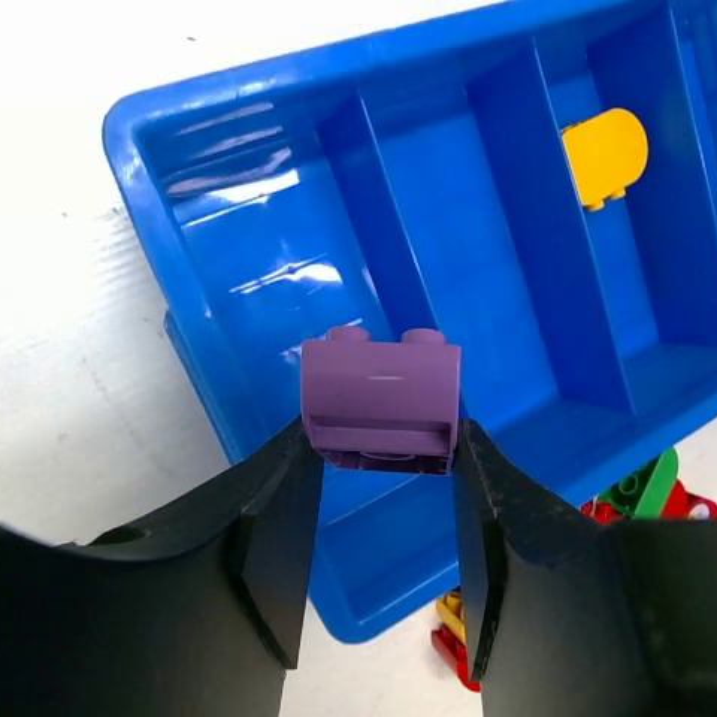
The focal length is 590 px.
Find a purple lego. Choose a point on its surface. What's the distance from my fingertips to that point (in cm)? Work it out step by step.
Where the fingertips would meet: pixel (387, 430), depth ≈ 14.9 cm
Purple lego: pixel (378, 402), depth ≈ 11.7 cm
Forward = object depth − fingertip depth = 11.7 − 14.9 = -3.2 cm
Right of the fingertips ≈ -0.1 cm
Down from the fingertips ≈ -0.9 cm
Distance = √(forward² + right² + down²) = √((-3.2)² + (-0.1)² + (-0.9)²) = 3.3 cm
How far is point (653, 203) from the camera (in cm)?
32.7
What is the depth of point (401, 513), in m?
0.28
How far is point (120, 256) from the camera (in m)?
0.25
